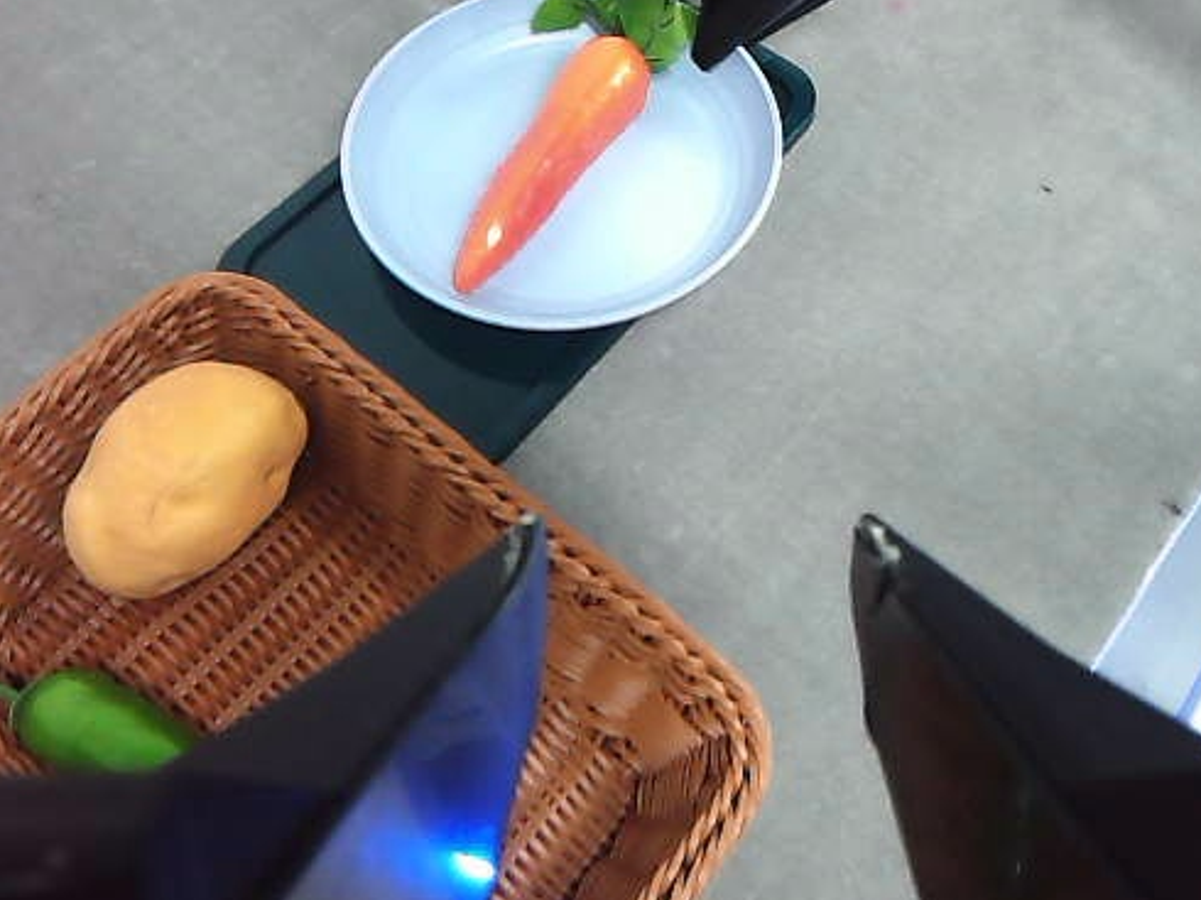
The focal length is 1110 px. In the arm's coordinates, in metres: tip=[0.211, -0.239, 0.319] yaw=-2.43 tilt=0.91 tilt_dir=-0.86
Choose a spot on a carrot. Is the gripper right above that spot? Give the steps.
Carrot: pixel (542, 165)
Spot straight below the gripper: (708, 845)
Error right in the image ≈ -0.072 m
Error up in the image ≈ 0.280 m
Image right, in the arm's axes = (cos(yaw), sin(yaw)) = (cos(-2.43), sin(-2.43)) = (-0.757, -0.653)
Image up, in the arm's axes = (-sin(yaw), cos(yaw)) = (0.653, -0.757)
Move = error right × image right + error up × image up = -0.072 × (-0.757, -0.653) + 0.280 × (0.653, -0.757) = (0.237, -0.165) m
New position = tip + move = (0.211, -0.239) + (0.237, -0.165) = (0.448, -0.404) m
Distance to move = √(0.237² + (-0.165)²) = 0.289 m
Lined up (within 0.02 m)? 0.289 ≥ 0.02, so no
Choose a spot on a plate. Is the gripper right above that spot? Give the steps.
Plate: pixel (663, 209)
Spot straight below the gripper: (708, 845)
Error right in the image ≈ -0.020 m
Error up in the image ≈ 0.277 m
Image right, in the arm's axes = (cos(yaw), sin(yaw)) = (cos(-2.43), sin(-2.43)) = (-0.757, -0.653)
Image up, in the arm's axes = (-sin(yaw), cos(yaw)) = (0.653, -0.757)
Move = error right × image right + error up × image up = -0.020 × (-0.757, -0.653) + 0.277 × (0.653, -0.757) = (0.196, -0.197) m
New position = tip + move = (0.211, -0.239) + (0.196, -0.197) = (0.407, -0.436) m
Distance to move = √(0.196² + (-0.197)²) = 0.278 m
Lined up (within 0.02 m)? 0.278 ≥ 0.02, so no
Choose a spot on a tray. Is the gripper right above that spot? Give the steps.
Tray: pixel (368, 293)
Spot straight below the gripper: (708, 845)
Error right in the image ≈ -0.151 m
Error up in the image ≈ 0.233 m
Image right, in the arm's axes = (cos(yaw), sin(yaw)) = (cos(-2.43), sin(-2.43)) = (-0.757, -0.653)
Image up, in the arm's axes = (-sin(yaw), cos(yaw)) = (0.653, -0.757)
Move = error right × image right + error up × image up = -0.151 × (-0.757, -0.653) + 0.233 × (0.653, -0.757) = (0.266, -0.078) m
New position = tip + move = (0.211, -0.239) + (0.266, -0.078) = (0.477, -0.317) m
Distance to move = √(0.266² + (-0.078)²) = 0.277 m
Lined up (within 0.02 m)? 0.277 ≥ 0.02, so no
